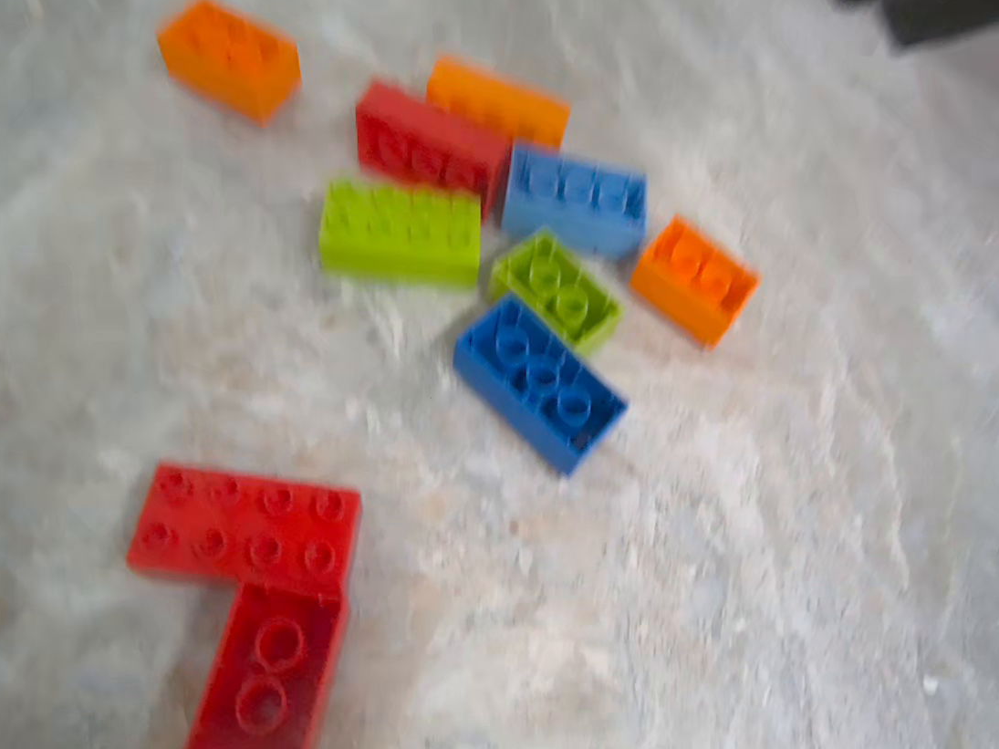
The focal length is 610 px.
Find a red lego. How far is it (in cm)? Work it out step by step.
Location: (262, 712)
Edges: (213, 667), (328, 695)
Apparent span = √((328 − 213)² + (695 − 667)²) = 118 px
Real span ≈ 3.2 cm
Distance = focal length × real span ÷ apparent span = 610 × 3.2 ÷ 118 = 16.5 cm
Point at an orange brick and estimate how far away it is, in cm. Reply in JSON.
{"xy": [237, 61], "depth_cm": 25.4}
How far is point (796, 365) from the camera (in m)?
0.276
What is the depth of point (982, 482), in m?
0.274
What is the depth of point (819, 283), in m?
0.299
